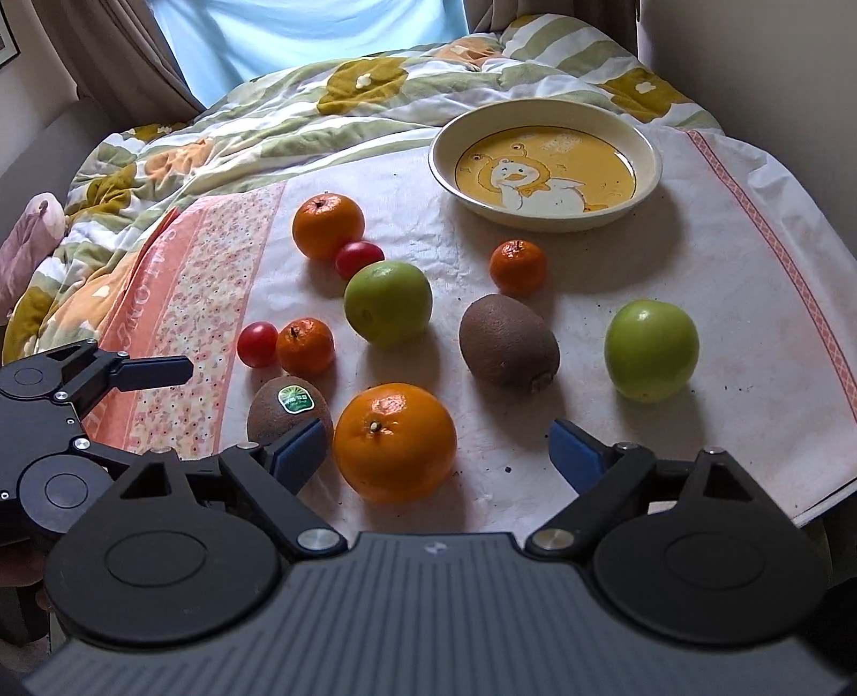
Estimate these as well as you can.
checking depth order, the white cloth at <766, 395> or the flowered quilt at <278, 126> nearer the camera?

The white cloth is nearer.

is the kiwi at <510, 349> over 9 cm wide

no

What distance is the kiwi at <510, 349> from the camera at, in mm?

I'd say 199 mm.

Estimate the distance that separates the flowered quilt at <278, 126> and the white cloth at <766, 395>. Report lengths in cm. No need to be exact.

Estimated: 106 cm.

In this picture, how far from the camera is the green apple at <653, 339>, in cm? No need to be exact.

Approximately 17 cm.

